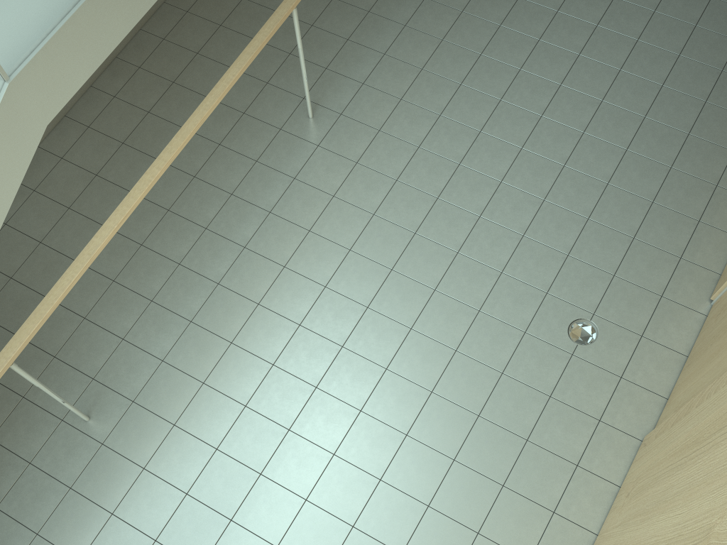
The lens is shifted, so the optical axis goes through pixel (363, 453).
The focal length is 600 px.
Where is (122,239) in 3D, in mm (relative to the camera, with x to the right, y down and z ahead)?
(-1669, -1479, 4176)

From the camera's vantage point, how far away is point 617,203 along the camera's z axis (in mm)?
4077

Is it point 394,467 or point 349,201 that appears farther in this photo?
point 349,201

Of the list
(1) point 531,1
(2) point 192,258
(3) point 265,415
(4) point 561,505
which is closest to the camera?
(4) point 561,505

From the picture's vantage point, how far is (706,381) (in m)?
3.04

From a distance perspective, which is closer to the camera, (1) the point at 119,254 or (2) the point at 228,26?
(1) the point at 119,254

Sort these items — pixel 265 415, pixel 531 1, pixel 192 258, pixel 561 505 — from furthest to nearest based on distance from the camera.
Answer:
pixel 531 1 > pixel 192 258 > pixel 265 415 > pixel 561 505

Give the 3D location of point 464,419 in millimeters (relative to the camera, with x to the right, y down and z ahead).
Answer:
(616, -207, 3675)

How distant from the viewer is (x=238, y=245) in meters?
4.12

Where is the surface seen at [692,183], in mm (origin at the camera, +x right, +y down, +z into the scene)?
(2234, -1831, 4096)

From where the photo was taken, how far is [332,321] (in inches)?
154

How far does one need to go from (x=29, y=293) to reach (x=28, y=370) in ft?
1.90

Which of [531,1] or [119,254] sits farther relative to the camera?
[531,1]

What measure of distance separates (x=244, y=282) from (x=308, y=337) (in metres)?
0.61

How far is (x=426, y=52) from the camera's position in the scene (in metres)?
4.55

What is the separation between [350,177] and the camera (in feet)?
13.9

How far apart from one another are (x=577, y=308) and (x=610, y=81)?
1.90m

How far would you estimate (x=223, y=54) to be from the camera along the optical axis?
4.63 metres

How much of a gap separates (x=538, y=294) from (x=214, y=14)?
3.47 m

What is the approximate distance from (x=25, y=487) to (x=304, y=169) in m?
2.83

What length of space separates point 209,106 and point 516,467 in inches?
106

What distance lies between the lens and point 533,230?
4.04m

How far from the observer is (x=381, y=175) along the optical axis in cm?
423
